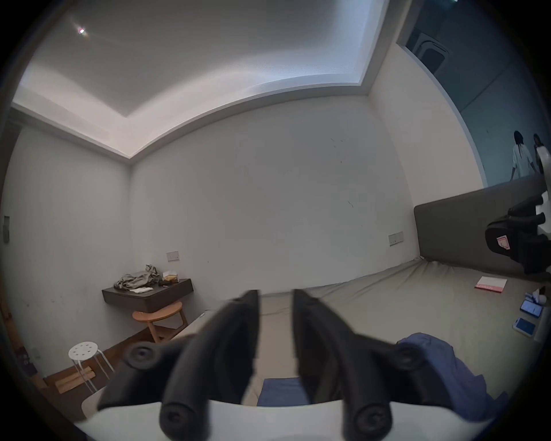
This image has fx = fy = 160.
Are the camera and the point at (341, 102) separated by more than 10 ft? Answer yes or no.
No

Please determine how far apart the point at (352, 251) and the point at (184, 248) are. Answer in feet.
5.2

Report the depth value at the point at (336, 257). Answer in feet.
4.2

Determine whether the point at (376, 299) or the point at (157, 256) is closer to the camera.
point at (376, 299)

